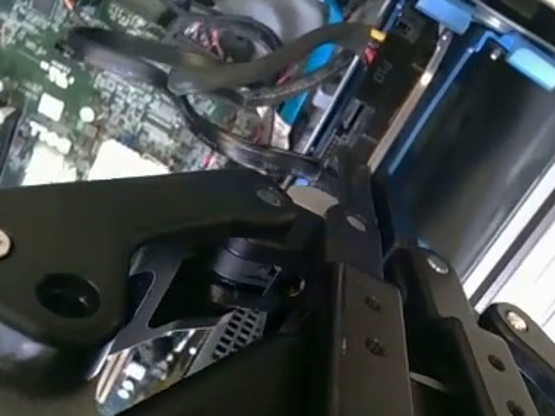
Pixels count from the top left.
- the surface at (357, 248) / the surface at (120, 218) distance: 4 cm.
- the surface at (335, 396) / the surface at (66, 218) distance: 5 cm.
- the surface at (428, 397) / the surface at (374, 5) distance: 13 cm.
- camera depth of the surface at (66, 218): 9 cm.
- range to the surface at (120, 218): 9 cm.
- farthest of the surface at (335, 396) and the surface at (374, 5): The surface at (374, 5).
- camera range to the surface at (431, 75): 19 cm.
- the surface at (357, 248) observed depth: 11 cm.
